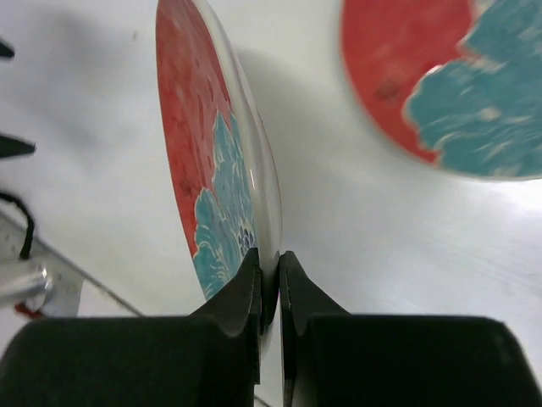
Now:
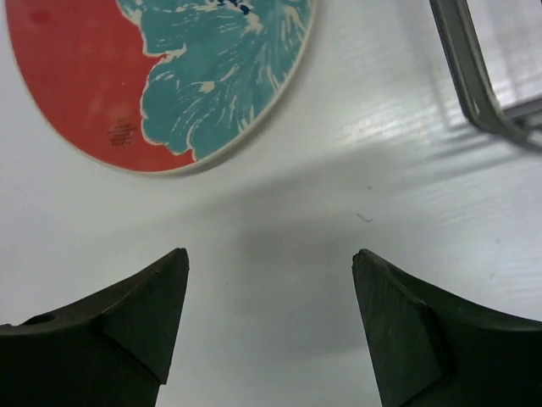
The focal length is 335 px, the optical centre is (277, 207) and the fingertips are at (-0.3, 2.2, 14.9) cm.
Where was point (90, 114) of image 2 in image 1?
[374, 54]
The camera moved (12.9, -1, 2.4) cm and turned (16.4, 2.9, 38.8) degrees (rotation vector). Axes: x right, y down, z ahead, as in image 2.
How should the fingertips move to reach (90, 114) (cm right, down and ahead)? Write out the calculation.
Match in image 1: (374, 54)
Lens distortion: small
Corrected for the turn = (374, 54) rotated by (-16.4, -2.9, -38.8) degrees = (273, 135)
Disparity in x = 273 - 90 = 183 px
Pixels from centre = 273 - 277 = -4 px
Depth = (focal length * move right - pixels from centre * move ahead) / disparity = (335 * 12.9 - (-4) * 2.4) / 183 = (4321.5 - (-9.6)) / 183 = 4331.1 / 183 = 23.7 cm
Right of the camera: about -13.4 cm
Down from the camera: about -6.7 cm
From the fingertips = (right, down, depth) - fingertips = (-13.4, -6.7, 23.7) - (-0.3, 2.2, 14.9) = (-13.1, -8.9, 8.8) cm
Is that point where the fingertips would close? no
